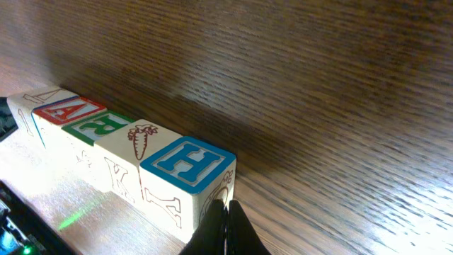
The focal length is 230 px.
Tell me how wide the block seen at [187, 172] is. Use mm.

That'd be about 40 mm.

